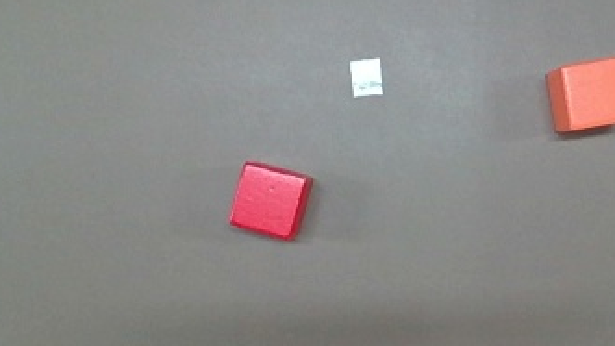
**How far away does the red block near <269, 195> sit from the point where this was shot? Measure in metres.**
Around 0.541m.

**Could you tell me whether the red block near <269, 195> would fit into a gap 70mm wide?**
Yes.

